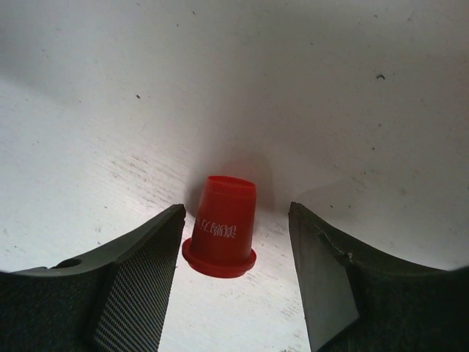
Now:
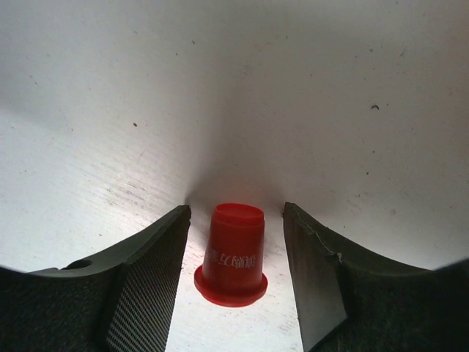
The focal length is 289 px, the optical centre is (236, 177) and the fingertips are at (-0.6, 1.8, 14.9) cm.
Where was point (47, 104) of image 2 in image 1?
[58, 76]
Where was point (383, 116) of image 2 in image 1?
[389, 86]
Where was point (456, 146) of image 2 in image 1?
out of view
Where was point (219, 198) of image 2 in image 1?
[219, 174]
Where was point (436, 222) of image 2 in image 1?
[450, 204]
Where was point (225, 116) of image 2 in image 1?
[225, 89]
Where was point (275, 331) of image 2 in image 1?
[277, 316]
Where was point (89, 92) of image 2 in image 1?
[95, 64]
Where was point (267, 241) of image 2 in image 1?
[268, 219]
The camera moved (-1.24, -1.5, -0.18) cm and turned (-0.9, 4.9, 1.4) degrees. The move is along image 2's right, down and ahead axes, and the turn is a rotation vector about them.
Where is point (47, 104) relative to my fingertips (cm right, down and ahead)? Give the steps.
Same point in image 1: (58, 76)
Lens distortion: small
Without the rotation = (58, 76) rotated by (0.9, -4.9, -1.4) degrees = (18, 70)
Disparity in y = 70 - 104 = -34 px
Pixels from centre = 70 - 177 = -107 px
Depth = (focal length * move down - pixels from centre * move ahead) / disparity = (289 * (-1.5) - (-107) * (-0.18)) / (-34) = (-433.5 - 19.26) / (-34) = -452.76 / (-34) = 13.3 cm
Right of the camera = (x - centre x) * depth / focal length = (47 - 236) * 13.3 / 289 = -8.7 cm
Down from the camera = (y - centre y) * depth / focal length = (104 - 177) * 13.3 / 289 = -3.4 cm
Offset = (right, down, depth) - fingertips = (-8.7, -3.4, 13.3) - (-0.6, 1.8, 14.9) = (-8.1, -5.2, -1.6) cm
Would closing now pinch that exact spot? no
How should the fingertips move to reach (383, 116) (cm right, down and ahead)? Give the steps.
Same point in image 1: (389, 86)
Lens distortion: small
Without the rotation = (389, 86) rotated by (0.9, -4.9, -1.4) degrees = (357, 81)
Disparity in y = 81 - 116 = -35 px
Pixels from centre = 81 - 177 = -96 px
Depth = (focal length * move down - pixels from centre * move ahead) / disparity = (289 * (-1.5) - (-96) * (-0.18)) / (-35) = (-433.5 - 17.28) / (-35) = -450.78 / (-35) = 12.9 cm
Right of the camera = (x - centre x) * depth / focal length = (383 - 236) * 12.9 / 289 = 6.6 cm
Down from the camera = (y - centre y) * depth / focal length = (116 - 177) * 12.9 / 289 = -2.7 cm
Offset = (right, down, depth) - fingertips = (6.6, -2.7, 12.9) - (-0.6, 1.8, 14.9) = (7.2, -4.5, -2.0) cm
Would closing now pinch that exact spot? no
